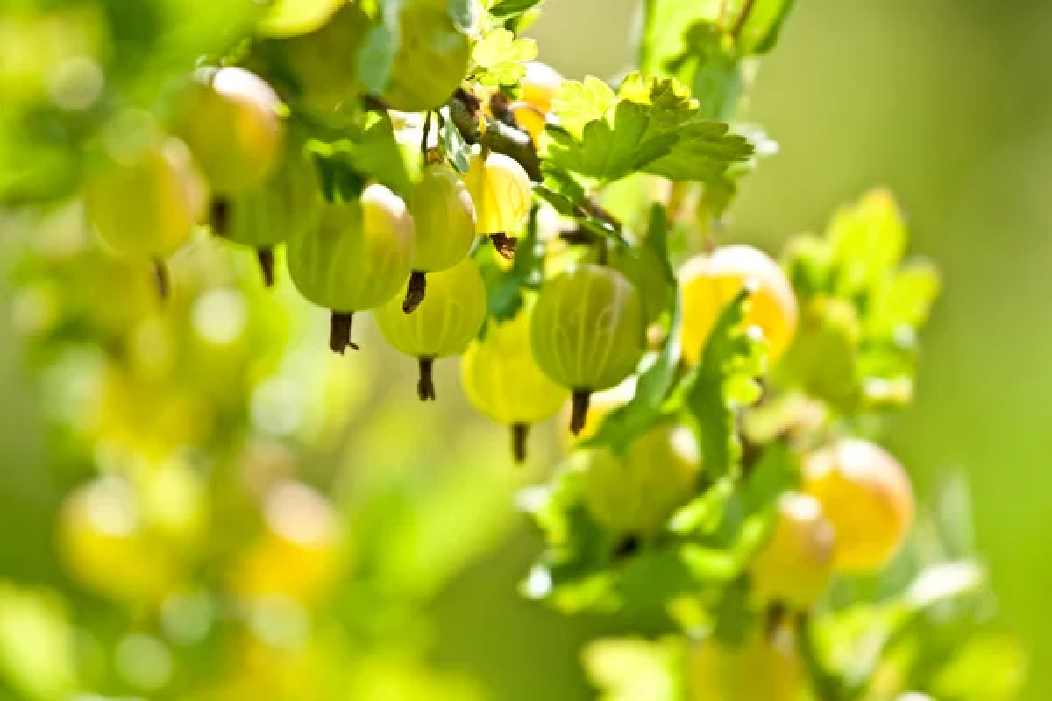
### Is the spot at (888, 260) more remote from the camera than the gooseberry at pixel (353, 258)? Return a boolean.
true

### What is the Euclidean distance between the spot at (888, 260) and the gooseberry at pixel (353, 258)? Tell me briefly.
approx 11.4 cm

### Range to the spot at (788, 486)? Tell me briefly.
Roughly 33.9 cm from the viewpoint.

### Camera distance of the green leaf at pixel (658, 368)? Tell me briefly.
Somewhere near 30.0 cm.

